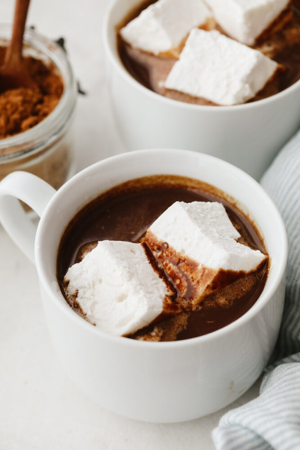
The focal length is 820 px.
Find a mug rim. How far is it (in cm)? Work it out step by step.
Position in the image: (175, 343)
Edge pixels: (34, 249), (286, 260)
Size in the image = √((286 − 34)² + (260 − 249)²) = 252 px
True size ≈ 9.1 cm
Distance = focal length × true size ÷ size in the image = 820 × 9.1 ÷ 252 = 29.6 cm
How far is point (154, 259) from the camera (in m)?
0.32
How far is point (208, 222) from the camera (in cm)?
32.1
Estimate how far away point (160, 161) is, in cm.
33.7
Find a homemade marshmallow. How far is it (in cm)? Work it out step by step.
Position in the image: (199, 246)
Edge pixels: (154, 222), (248, 272)
Size in the image = √((248 − 154)² + (272 − 222)²) = 106 px
True size ≈ 4.1 cm
Distance = focal length × true size ÷ size in the image = 820 × 4.1 ÷ 106 = 31.7 cm
